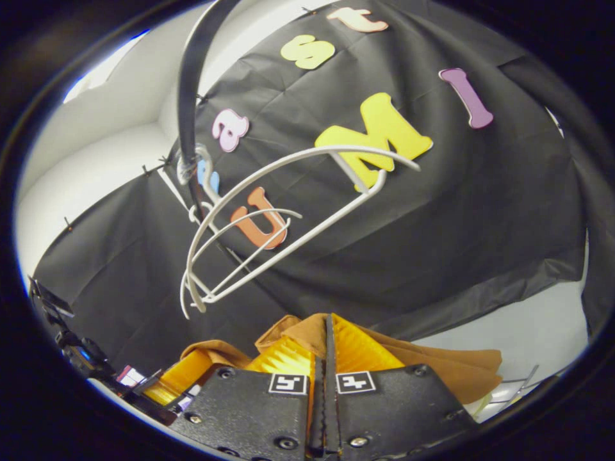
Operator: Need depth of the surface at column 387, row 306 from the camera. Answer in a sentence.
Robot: It's 91.4 cm away.
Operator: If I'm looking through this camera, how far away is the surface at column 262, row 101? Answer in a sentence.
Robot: I'd say 68.8 cm.
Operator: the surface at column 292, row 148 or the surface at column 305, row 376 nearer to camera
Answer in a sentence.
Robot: It's the surface at column 305, row 376.
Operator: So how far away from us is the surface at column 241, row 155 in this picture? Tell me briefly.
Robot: Estimated at 81.1 cm.
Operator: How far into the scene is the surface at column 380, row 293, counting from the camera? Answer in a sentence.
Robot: It's roughly 88.5 cm from the lens.
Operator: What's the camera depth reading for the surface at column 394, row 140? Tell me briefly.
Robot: About 58.5 cm.
